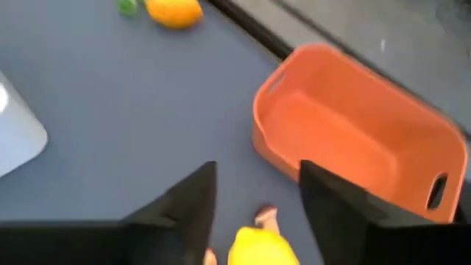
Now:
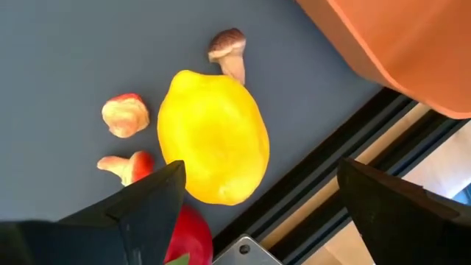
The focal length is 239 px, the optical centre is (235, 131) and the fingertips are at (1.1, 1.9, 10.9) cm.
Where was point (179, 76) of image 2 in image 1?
[243, 230]
